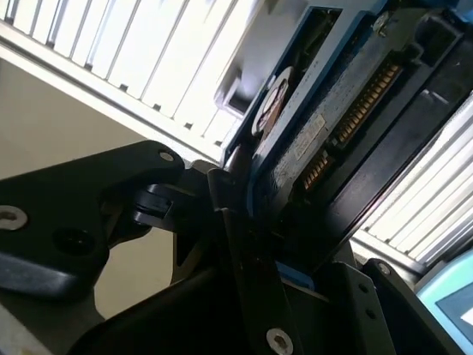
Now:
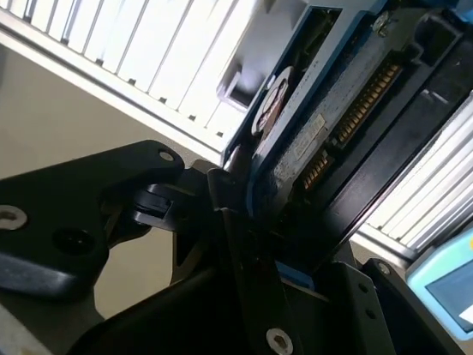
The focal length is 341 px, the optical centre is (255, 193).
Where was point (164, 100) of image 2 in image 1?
[159, 107]
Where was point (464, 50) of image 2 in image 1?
on the gripper
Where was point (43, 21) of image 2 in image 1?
[26, 22]
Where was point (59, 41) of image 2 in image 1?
[44, 44]
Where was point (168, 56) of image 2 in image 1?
[162, 60]
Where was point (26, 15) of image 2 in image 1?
[8, 15]
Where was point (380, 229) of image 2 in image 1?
[387, 242]
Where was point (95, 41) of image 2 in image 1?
[83, 43]
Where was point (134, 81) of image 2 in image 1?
[125, 87]
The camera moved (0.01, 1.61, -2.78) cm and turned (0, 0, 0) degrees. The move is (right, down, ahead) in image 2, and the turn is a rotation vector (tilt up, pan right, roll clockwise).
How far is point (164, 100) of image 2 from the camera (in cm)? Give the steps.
Match in image 1: (159, 107)
Lens distortion: small
With the camera's turn undone = (159, 107) rotated by (0, 0, 0) degrees = (159, 107)
Parallax in y = 107 − 100 = 7 px, too small to triangulate
Estimated depth ≈ 41.8 cm
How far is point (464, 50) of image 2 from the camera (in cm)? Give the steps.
Match in image 1: it moves with the camera, so can't triangulate
Estimated depth ≈ 8.3 cm
